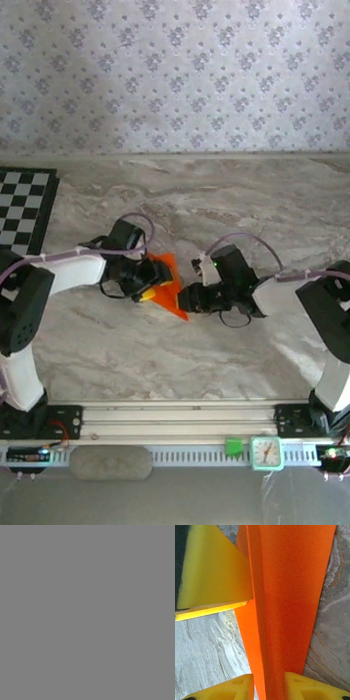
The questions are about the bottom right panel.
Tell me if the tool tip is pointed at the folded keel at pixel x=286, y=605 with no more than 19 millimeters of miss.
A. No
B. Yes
A.
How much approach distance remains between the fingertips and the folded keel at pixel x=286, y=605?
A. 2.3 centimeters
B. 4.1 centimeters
A.
